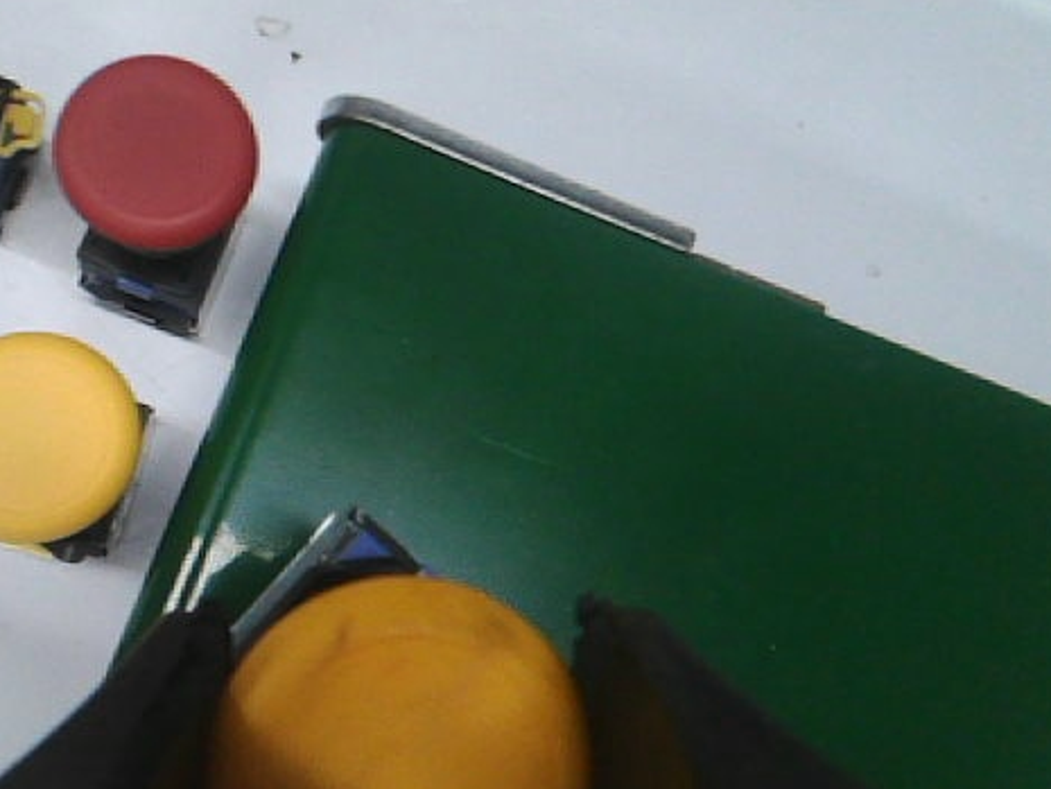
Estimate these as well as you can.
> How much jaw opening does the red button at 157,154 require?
0.037 m
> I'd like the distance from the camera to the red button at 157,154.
0.211 m
